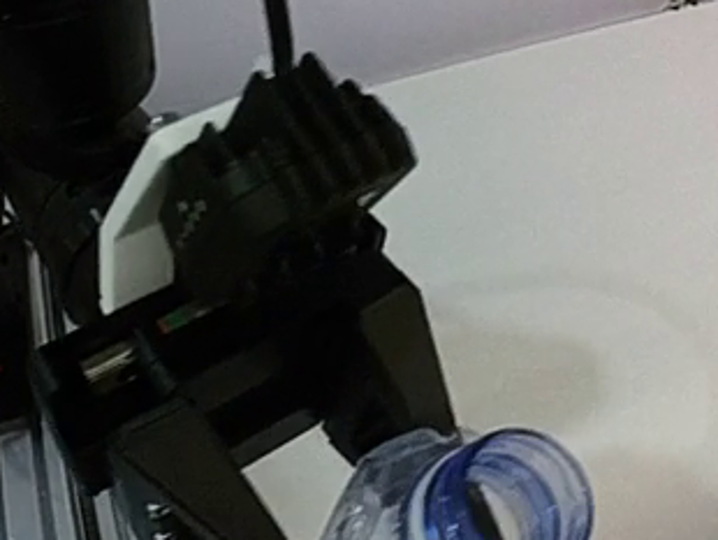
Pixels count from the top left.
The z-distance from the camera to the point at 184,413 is 166 mm.
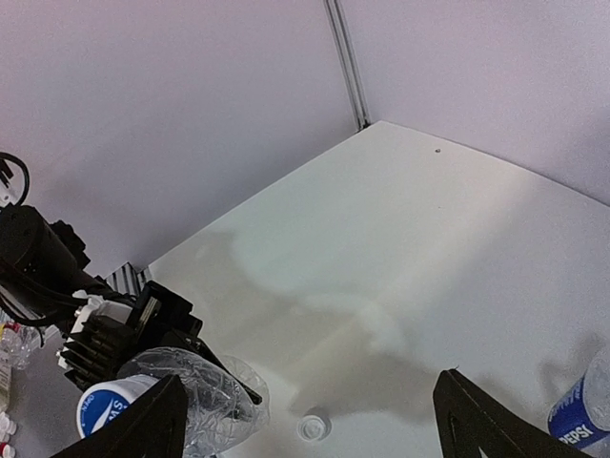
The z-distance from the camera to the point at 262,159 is 787 mm.
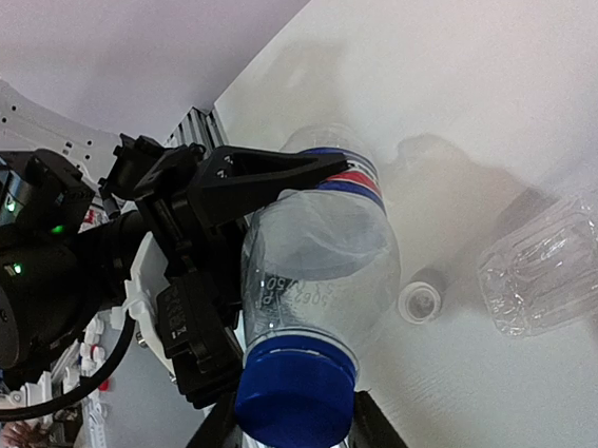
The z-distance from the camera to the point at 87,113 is 599 mm.
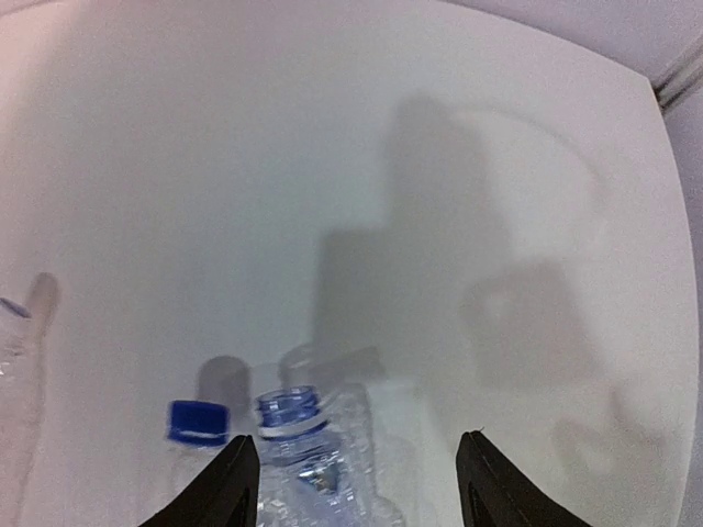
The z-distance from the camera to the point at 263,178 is 226 mm.
